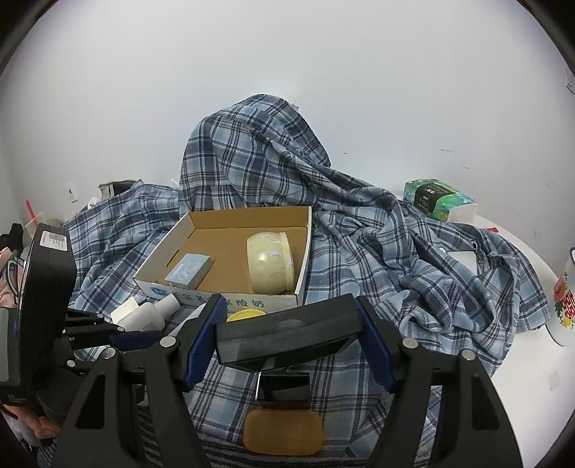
Prompt: Find the difference in distance from the camera, the green tissue pack at 436,200 versus the rumpled blue plaid shirt at 395,259. Roughly is fine.
Response: about 5 centimeters

Prompt: Which is nearer to us in this shot, pixel 217,69 or pixel 127,371?
Response: pixel 127,371

Prompt: How much extra distance from the camera does pixel 351,288 have compared with pixel 206,385? Roughly is fine.
Response: about 7 centimeters

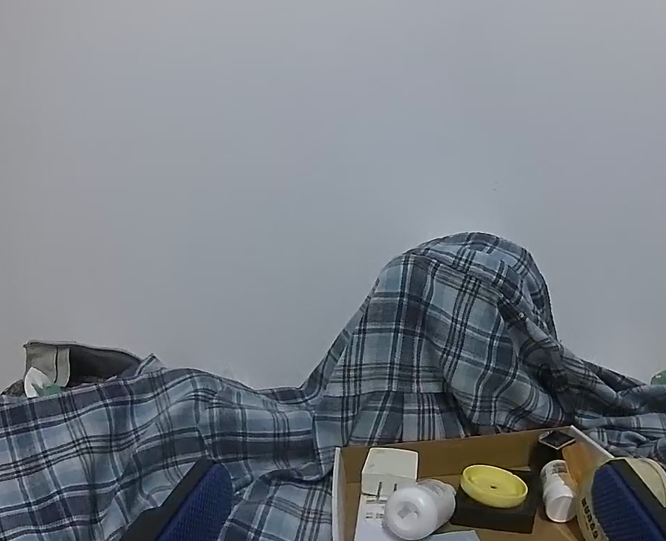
Prompt: Which is nearer to us in this shot, the white adapter at 390,467 or the orange tube at 579,464?
Response: the orange tube

Prompt: How much extra distance from the camera does pixel 190,296 have compared with the small white bottle at 557,489? Roughly is fine.
Response: about 25 centimeters

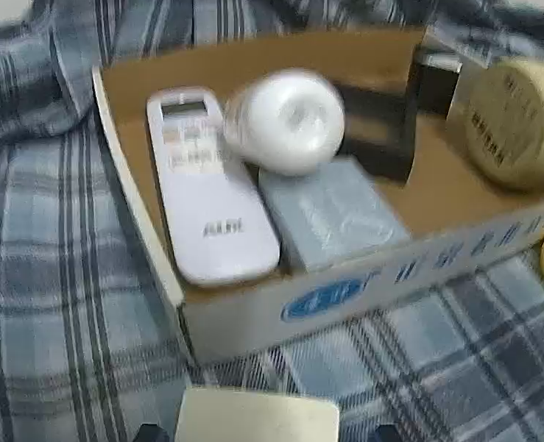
Prompt: Which is nearer to us in this shot, the white bottle at 288,126 or the cream jar at 527,123?
Response: the white bottle

Prompt: How much extra distance from the camera does pixel 191,202 have compared with the box at 347,292? Roughly is fine.
Response: about 4 centimeters

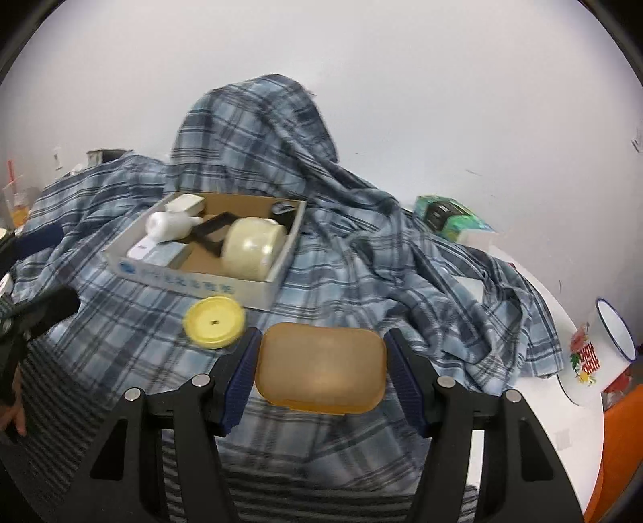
Prompt: Which is nearer to us in this shot, the green packet at 450,215 or the flat brown translucent box at 322,368?
Response: the flat brown translucent box

